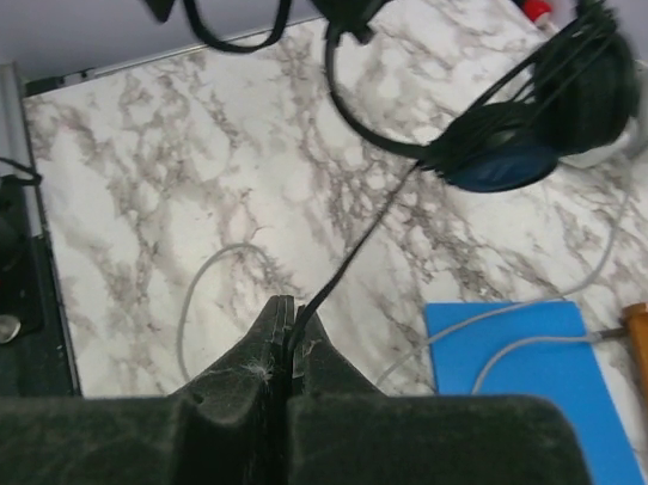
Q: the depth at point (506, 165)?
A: Approximately 29.9 centimetres.
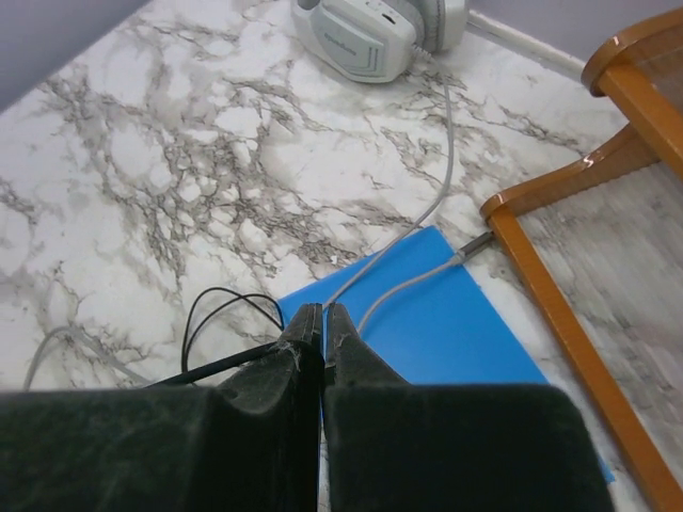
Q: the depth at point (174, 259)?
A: Approximately 40.2 centimetres.
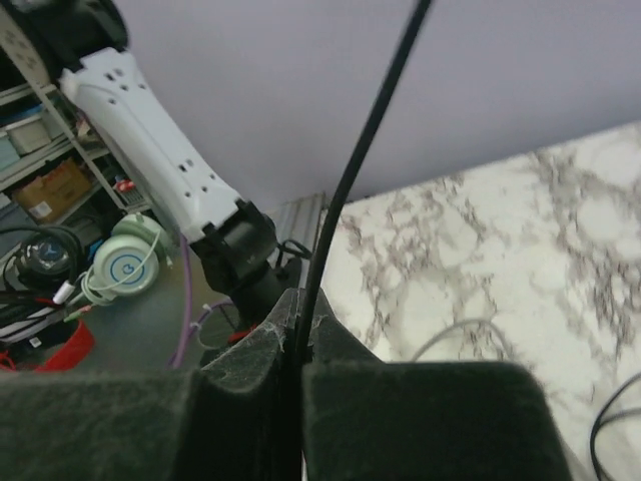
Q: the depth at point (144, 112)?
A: Approximately 38.1 centimetres.
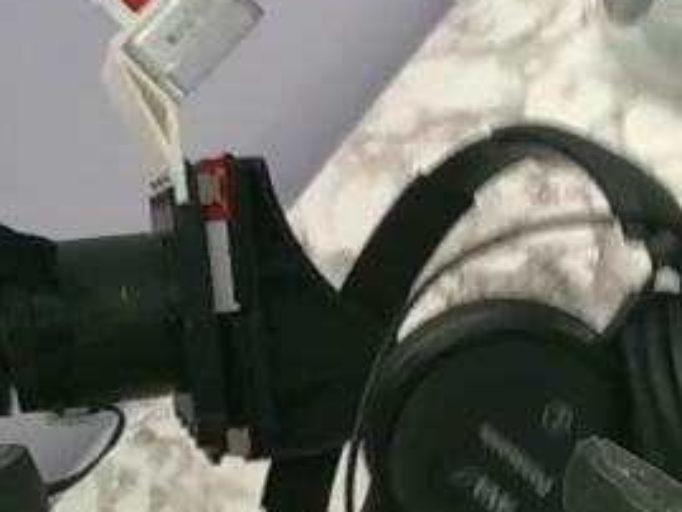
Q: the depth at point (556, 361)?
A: Approximately 22.8 centimetres.
